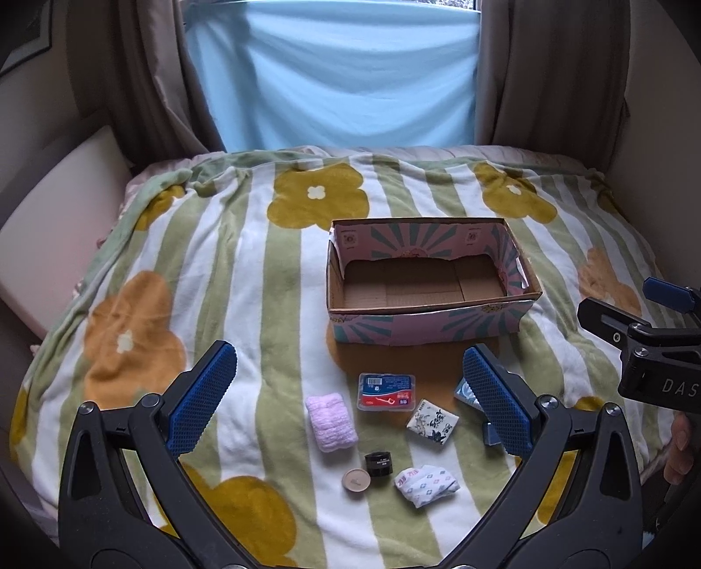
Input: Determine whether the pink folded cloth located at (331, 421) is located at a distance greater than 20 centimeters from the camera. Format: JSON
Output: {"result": true}
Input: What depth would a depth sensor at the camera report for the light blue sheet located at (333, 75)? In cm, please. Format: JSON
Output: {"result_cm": 81.7}
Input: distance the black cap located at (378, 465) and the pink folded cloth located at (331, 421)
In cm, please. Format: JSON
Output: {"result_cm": 8.9}
